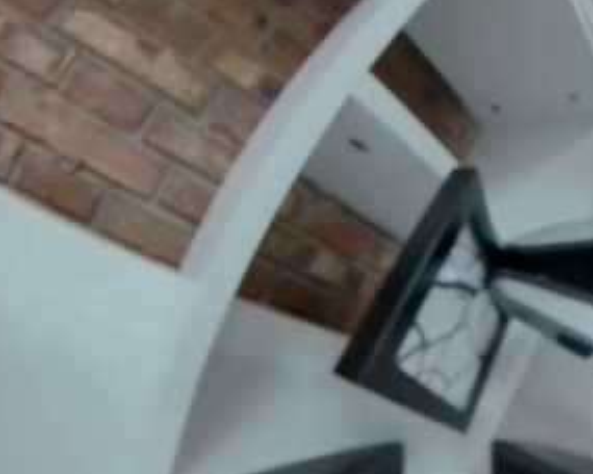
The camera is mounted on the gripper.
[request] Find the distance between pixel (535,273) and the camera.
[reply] 16.8 cm
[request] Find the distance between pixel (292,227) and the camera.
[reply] 48.6 cm
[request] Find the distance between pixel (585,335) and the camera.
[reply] 10.7 cm
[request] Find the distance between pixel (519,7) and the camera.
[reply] 24.0 cm
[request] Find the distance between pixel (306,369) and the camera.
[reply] 39.0 cm
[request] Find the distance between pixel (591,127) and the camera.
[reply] 26.3 cm
